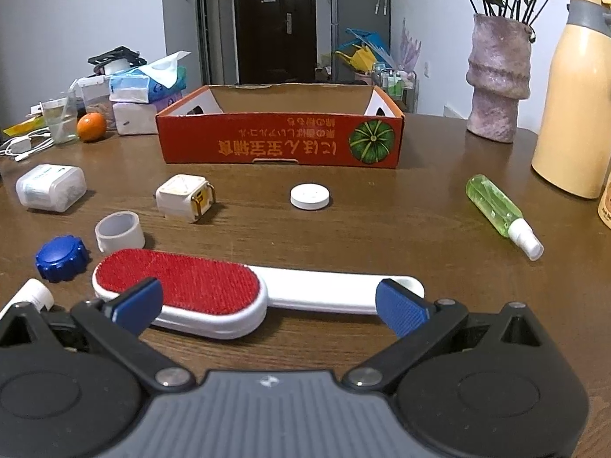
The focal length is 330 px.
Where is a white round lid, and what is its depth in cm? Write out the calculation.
Pixel: (307, 196)
Opposite edges: (290, 197), (330, 197)
Apparent size = 330 − 290 = 40 px
True size ≈ 4.0 cm
Distance = focal length × true size ÷ apparent size = 330 × 4.0 ÷ 40 = 33.0 cm
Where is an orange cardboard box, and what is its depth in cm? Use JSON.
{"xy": [317, 125], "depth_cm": 39.0}
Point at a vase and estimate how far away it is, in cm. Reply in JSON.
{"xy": [500, 57], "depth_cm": 42.8}
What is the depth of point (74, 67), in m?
2.66
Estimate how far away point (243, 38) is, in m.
4.39
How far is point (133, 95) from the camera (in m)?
0.55
